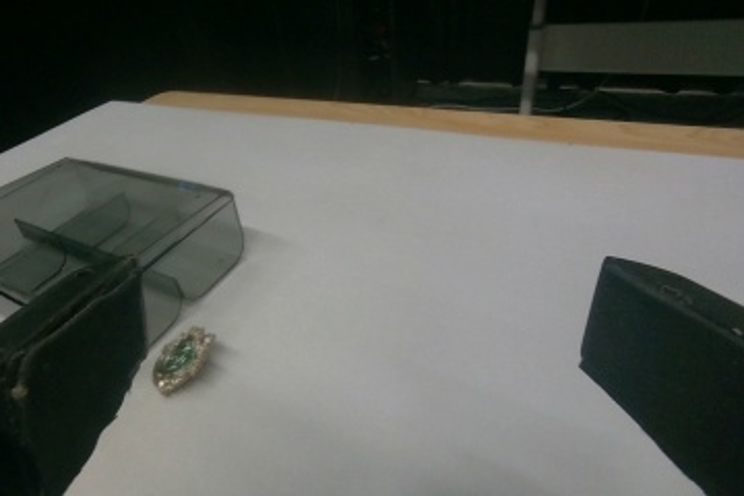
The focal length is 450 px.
What is the depth value of the brooch at x=182, y=362? No need to be exact. Answer: 0.23 metres
Measure the brooch at x=182, y=362 for me, longest side. No need to be exact. Answer: 0.04 metres
